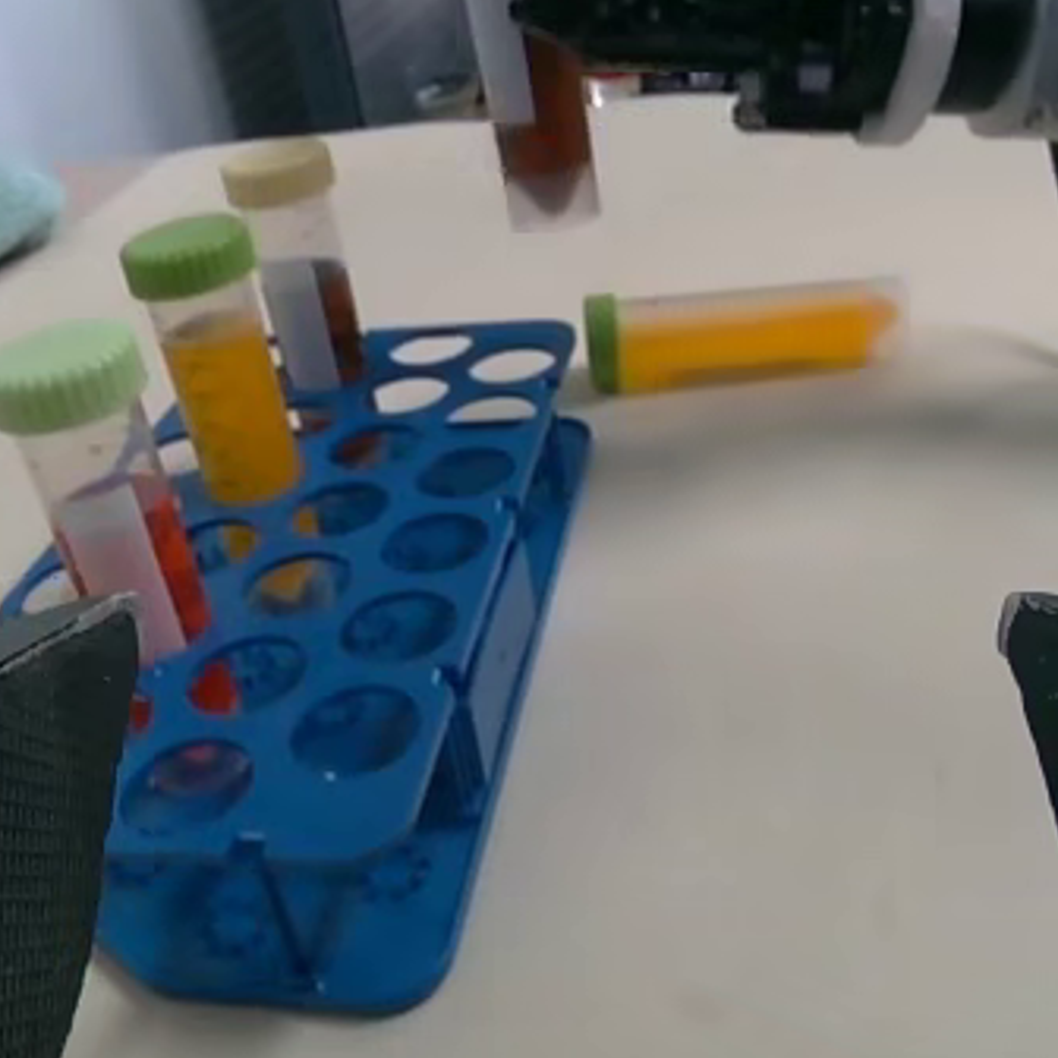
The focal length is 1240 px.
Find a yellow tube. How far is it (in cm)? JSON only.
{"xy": [747, 335], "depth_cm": 45.0}
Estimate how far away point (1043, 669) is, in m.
0.10
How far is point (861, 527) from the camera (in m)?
0.36
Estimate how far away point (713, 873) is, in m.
0.26
